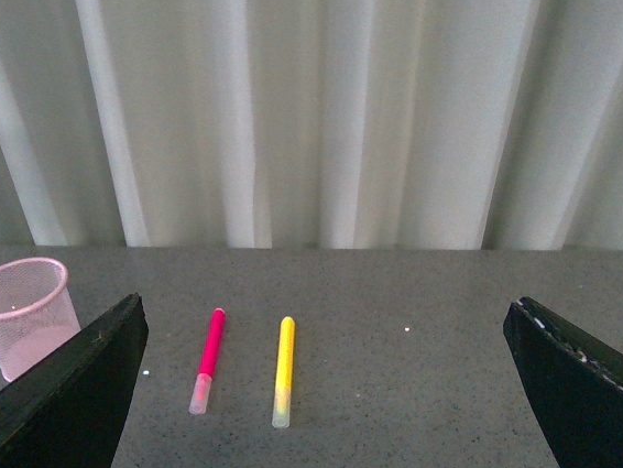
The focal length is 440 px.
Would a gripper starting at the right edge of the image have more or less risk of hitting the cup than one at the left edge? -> less
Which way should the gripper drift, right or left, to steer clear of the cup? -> right
